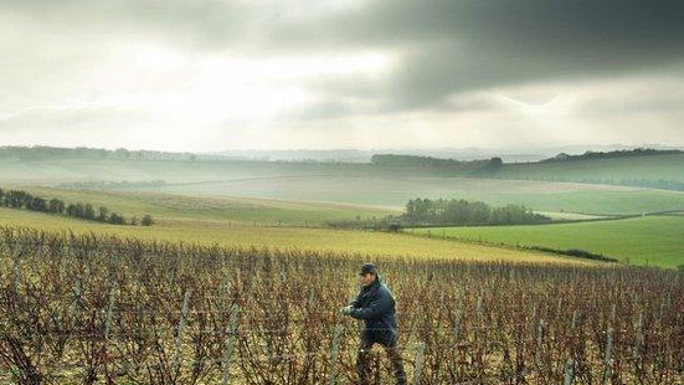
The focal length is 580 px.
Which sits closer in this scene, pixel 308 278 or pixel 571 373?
pixel 571 373

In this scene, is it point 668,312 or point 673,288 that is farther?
point 673,288

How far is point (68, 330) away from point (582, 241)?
63.5m

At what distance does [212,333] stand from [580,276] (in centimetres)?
3083

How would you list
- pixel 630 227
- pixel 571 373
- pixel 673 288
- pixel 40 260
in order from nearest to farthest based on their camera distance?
pixel 571 373 → pixel 40 260 → pixel 673 288 → pixel 630 227

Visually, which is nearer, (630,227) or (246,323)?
(246,323)

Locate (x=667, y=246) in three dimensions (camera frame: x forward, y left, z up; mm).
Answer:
(62900, -35576, -5916)

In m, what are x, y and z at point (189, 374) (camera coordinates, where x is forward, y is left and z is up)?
(9.93, 2.61, -3.11)

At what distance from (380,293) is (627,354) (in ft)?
28.3

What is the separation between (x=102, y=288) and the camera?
12160mm

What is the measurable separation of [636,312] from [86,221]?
57.8 metres

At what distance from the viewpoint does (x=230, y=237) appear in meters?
57.5

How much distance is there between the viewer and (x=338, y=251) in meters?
48.0

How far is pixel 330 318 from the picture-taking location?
42.5ft

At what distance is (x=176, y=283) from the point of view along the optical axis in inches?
768

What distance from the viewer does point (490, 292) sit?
20890mm

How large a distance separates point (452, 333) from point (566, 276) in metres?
24.2

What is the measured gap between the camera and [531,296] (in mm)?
20709

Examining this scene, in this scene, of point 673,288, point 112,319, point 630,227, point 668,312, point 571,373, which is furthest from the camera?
point 630,227

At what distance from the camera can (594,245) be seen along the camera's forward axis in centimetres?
6303

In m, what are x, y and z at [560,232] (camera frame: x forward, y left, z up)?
(71.46, -27.06, -5.01)

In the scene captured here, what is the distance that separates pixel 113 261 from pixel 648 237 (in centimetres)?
6568

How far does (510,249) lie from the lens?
5963 cm
